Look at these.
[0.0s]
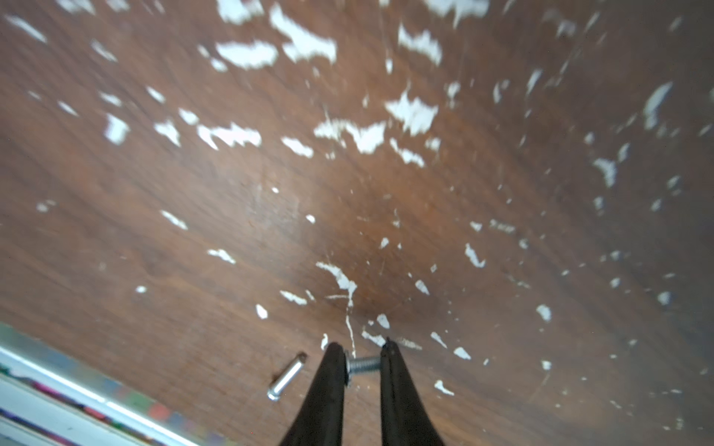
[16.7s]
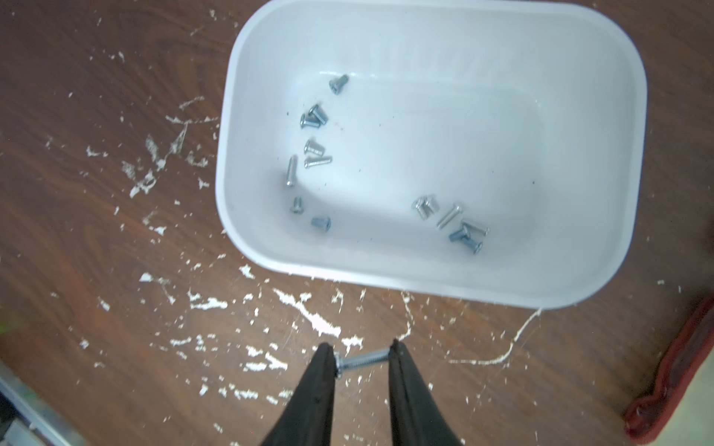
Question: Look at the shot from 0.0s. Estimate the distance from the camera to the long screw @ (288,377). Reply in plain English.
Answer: 11.5 cm, roughly.

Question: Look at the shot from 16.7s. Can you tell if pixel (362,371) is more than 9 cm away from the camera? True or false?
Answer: true

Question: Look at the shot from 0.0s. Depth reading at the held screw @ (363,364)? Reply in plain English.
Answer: About 11.3 cm.

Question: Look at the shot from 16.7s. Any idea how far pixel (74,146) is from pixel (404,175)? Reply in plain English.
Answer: Around 31.1 cm, point to point.

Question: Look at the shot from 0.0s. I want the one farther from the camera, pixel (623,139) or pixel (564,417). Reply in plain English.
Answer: I think pixel (564,417).

